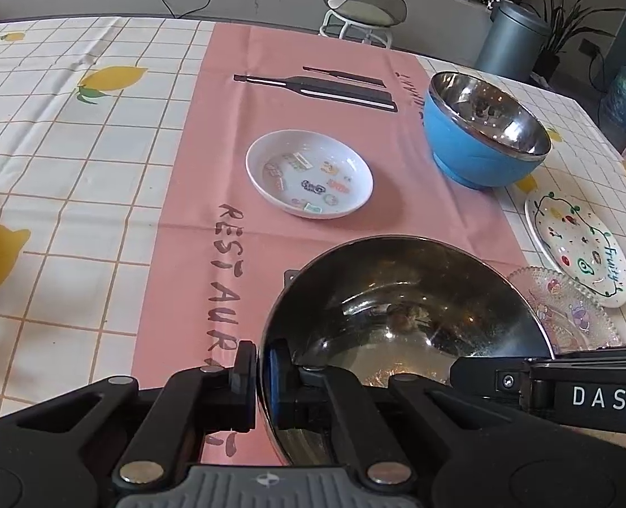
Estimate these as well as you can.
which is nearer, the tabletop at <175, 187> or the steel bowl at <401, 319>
the steel bowl
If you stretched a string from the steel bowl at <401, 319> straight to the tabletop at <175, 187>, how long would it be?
18.6 cm
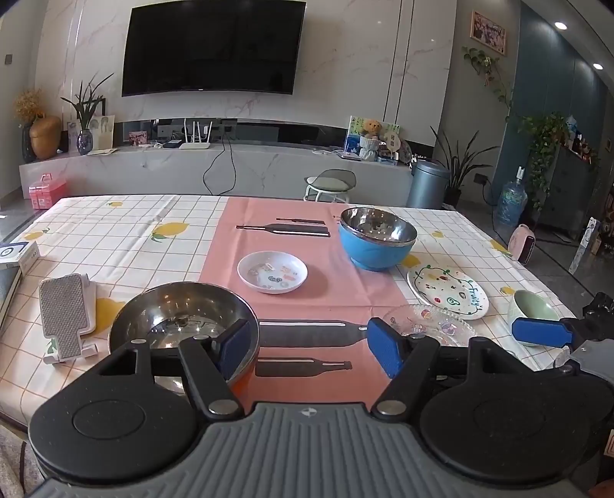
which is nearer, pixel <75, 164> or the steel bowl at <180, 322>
the steel bowl at <180, 322>
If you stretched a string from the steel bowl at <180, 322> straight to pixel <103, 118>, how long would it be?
216.2 cm
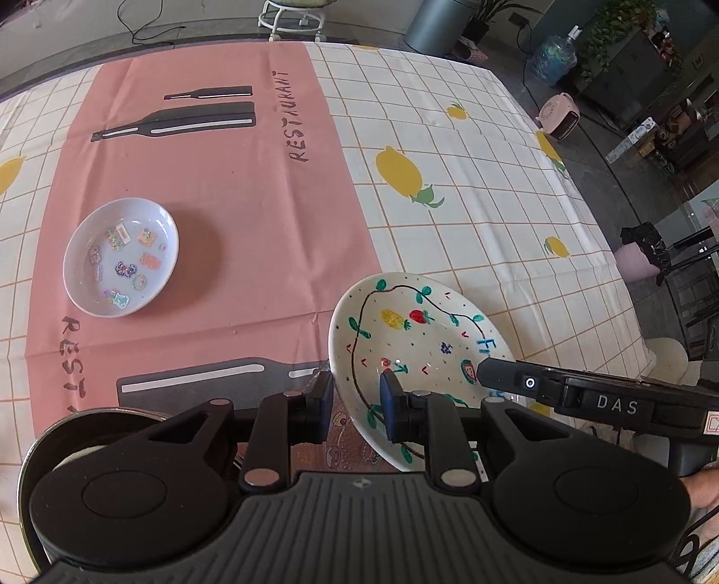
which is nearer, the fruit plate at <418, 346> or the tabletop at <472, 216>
the fruit plate
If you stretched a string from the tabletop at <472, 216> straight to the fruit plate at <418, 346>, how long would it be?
18.6 cm
